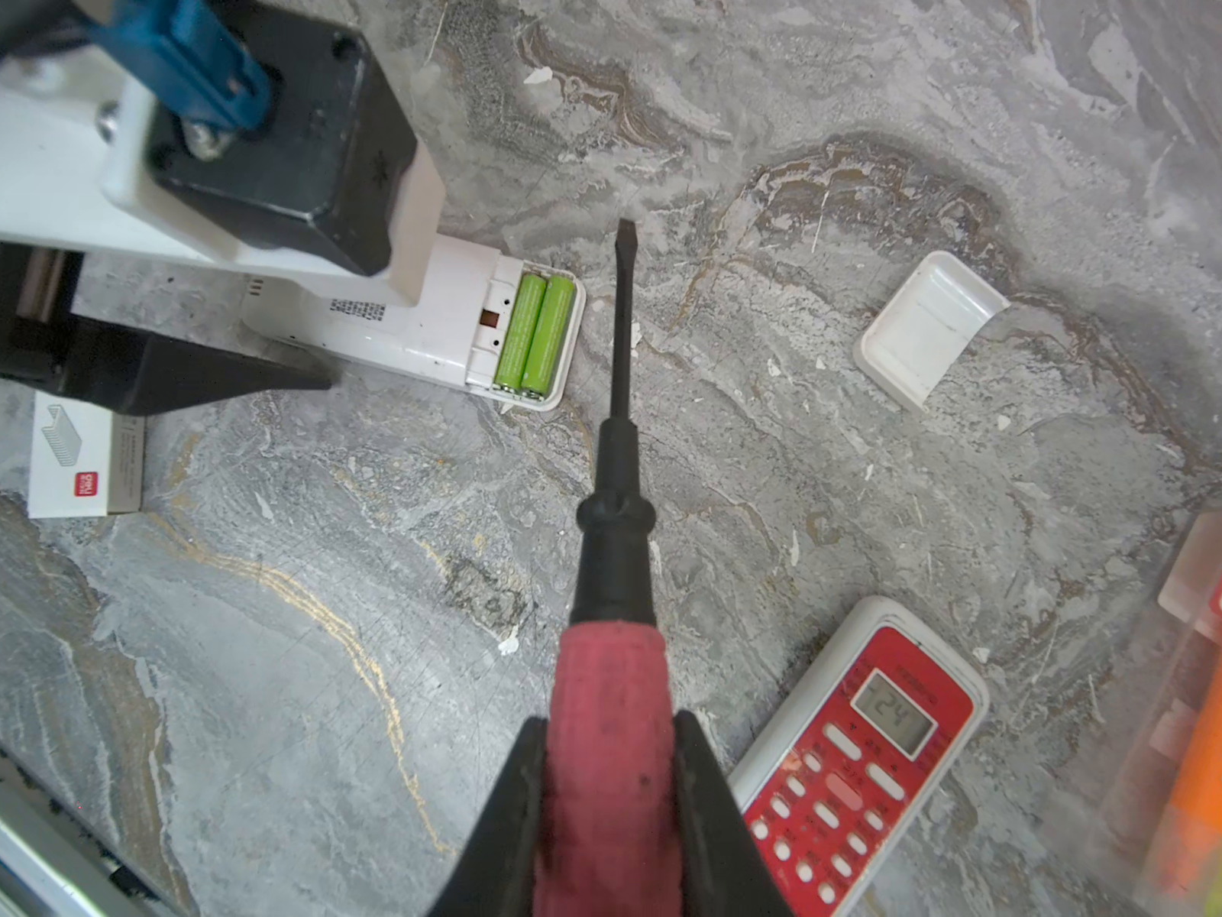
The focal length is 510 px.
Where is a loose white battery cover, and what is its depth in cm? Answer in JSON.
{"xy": [932, 326], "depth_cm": 20.7}
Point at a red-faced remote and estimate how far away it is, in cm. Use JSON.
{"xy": [859, 754], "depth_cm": 17.7}
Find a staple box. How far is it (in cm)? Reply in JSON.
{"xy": [78, 461], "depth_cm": 19.3}
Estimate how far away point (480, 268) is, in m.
0.200
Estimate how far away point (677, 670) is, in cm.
19.8
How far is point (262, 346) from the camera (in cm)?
21.3
